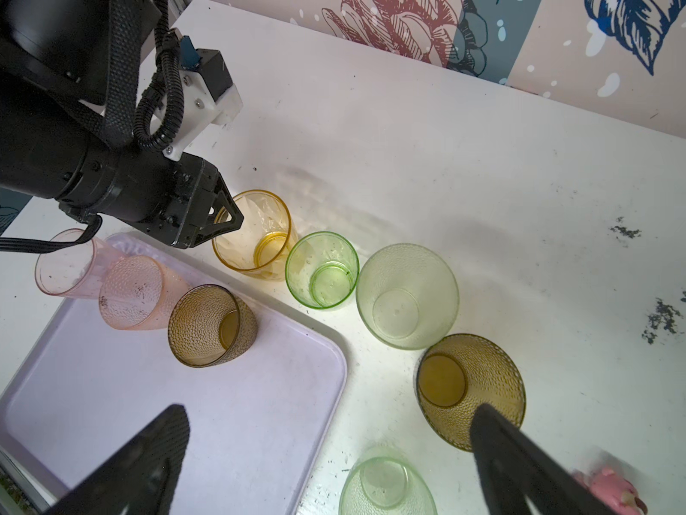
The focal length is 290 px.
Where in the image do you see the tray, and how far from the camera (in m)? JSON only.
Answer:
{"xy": [254, 423], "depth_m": 0.316}

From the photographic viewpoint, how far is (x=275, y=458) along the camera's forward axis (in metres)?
0.305

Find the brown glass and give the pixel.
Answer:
(471, 383)

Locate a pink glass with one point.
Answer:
[133,294]

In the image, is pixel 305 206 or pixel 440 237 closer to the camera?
pixel 440 237

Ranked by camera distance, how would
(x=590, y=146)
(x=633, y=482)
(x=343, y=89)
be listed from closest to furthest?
(x=633, y=482) → (x=590, y=146) → (x=343, y=89)

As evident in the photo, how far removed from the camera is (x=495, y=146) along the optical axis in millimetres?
386

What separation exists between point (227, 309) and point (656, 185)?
20.44 inches

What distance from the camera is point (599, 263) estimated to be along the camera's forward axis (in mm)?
332

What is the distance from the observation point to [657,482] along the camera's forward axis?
0.899 feet

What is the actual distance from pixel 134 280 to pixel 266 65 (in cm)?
37.2

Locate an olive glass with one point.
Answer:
(209, 325)

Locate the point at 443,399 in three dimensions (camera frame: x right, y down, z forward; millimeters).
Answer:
(102, 136, 305)

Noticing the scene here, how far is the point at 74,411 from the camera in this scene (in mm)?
337

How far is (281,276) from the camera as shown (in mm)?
350

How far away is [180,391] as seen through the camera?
333 mm

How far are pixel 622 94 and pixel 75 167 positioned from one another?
1.840ft

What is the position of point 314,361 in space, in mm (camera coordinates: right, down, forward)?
(-33, 110, 329)

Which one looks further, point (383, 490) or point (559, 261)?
point (559, 261)

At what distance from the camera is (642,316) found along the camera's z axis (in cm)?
31.3

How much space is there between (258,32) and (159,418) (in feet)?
1.944
